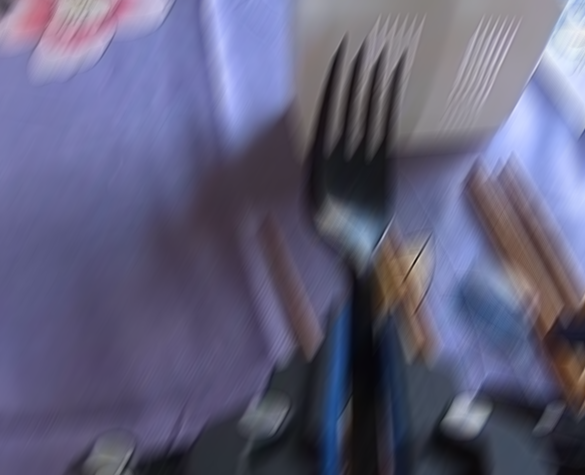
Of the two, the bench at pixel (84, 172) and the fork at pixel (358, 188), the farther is the bench.
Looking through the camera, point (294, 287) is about 24.5 centimeters away.
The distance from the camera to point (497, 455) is 6.8 centimeters.
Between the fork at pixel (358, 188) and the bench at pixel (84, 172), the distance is 20.2 centimeters.
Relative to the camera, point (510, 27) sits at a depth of 21.4 centimeters.
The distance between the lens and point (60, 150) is 29.0 centimeters.
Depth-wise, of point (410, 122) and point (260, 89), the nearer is point (410, 122).
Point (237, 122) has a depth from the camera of 30.2 centimeters.
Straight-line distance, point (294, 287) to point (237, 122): 11.6 centimeters.
